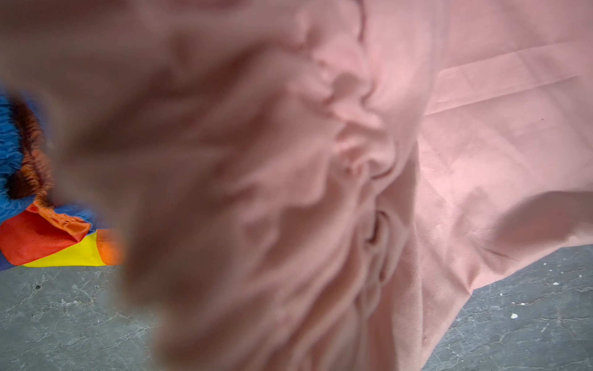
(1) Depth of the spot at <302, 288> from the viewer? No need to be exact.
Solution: 132 mm
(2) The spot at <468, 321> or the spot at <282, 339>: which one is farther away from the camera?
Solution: the spot at <468, 321>
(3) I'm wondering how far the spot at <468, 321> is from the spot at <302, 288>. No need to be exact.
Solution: 250 mm
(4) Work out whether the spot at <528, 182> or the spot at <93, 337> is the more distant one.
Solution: the spot at <93, 337>
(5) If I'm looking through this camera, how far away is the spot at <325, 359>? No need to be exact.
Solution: 157 mm
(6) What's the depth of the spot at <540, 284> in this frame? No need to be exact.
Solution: 235 mm
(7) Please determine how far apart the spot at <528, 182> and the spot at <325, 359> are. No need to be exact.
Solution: 232 mm
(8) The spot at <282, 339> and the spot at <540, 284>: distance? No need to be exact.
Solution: 335 mm
